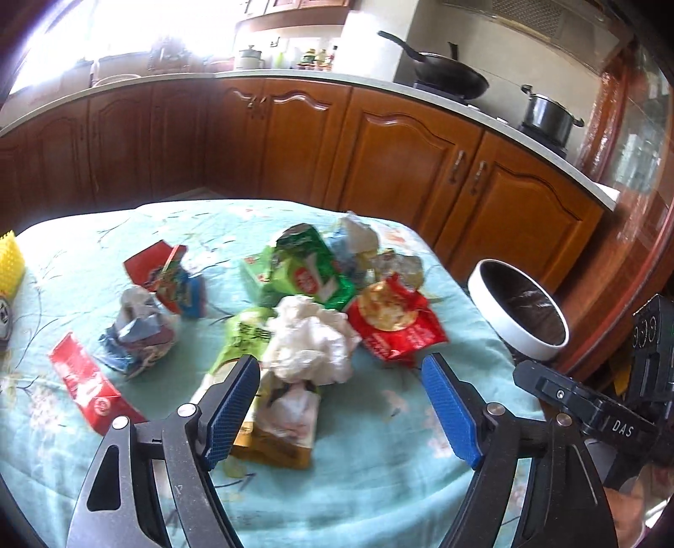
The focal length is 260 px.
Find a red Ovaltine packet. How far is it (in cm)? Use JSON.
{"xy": [394, 320], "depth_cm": 20.9}
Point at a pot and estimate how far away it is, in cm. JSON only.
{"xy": [455, 79], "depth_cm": 64.9}
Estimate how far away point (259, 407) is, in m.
0.15
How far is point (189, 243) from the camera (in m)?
0.28
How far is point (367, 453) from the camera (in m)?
0.16
